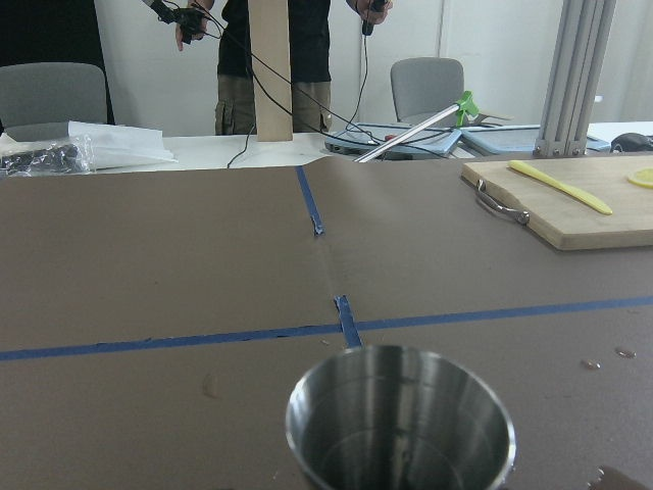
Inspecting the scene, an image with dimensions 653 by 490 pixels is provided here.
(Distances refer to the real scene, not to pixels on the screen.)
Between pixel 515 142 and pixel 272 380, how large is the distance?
3.372ft

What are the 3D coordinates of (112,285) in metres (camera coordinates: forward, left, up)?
(0.385, 0.174, -0.030)

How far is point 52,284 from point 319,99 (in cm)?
133.7

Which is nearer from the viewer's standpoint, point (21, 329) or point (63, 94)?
point (21, 329)

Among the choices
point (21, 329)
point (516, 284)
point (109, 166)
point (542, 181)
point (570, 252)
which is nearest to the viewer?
point (21, 329)

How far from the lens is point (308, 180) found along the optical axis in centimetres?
62.8

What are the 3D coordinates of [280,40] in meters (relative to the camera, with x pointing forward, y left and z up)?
(1.159, 0.115, 0.507)

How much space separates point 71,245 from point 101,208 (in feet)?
0.321

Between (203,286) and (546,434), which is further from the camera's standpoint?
(203,286)

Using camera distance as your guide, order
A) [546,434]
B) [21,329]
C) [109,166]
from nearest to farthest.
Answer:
[546,434] → [21,329] → [109,166]

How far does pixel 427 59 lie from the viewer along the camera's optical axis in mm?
2209

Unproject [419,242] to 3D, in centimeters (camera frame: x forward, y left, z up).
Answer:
(45.5, -8.9, 0.5)

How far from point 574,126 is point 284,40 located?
0.739 metres

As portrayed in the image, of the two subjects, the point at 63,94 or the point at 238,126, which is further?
the point at 63,94

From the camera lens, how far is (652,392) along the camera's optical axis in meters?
0.273

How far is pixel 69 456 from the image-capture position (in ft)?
0.772

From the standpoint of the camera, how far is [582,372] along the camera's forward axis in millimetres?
289

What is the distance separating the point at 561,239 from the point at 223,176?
42.5 centimetres

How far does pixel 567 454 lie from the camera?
23.5 centimetres

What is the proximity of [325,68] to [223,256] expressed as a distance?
4.323 feet

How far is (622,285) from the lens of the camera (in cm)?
38.1

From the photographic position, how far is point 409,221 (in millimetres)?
502

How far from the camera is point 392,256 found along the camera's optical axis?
429 mm
